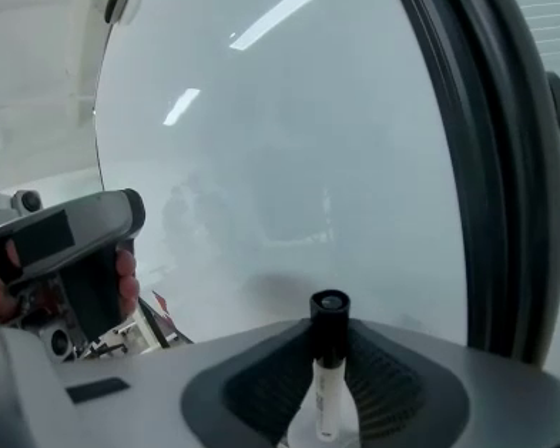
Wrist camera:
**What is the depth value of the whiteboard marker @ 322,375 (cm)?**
approximately 10.6 centimeters

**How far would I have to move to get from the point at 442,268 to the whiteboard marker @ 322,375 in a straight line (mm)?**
approximately 87 millimeters

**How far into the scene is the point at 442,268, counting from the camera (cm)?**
approximately 8.6 centimeters

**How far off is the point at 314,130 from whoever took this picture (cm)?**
approximately 11.4 centimeters

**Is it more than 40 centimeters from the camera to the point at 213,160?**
no

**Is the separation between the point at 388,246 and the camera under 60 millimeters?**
no

